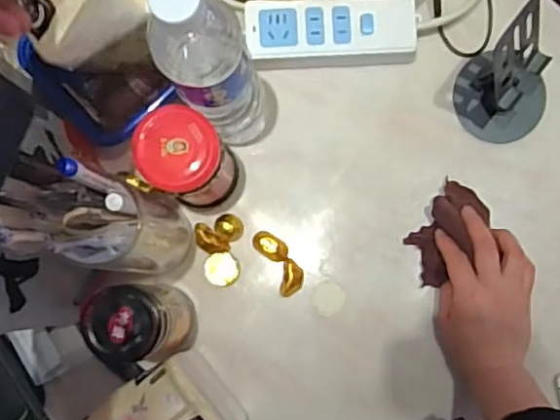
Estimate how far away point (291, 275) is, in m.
0.568
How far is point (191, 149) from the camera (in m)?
0.493
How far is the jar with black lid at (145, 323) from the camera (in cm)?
52.4
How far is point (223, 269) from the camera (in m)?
0.574
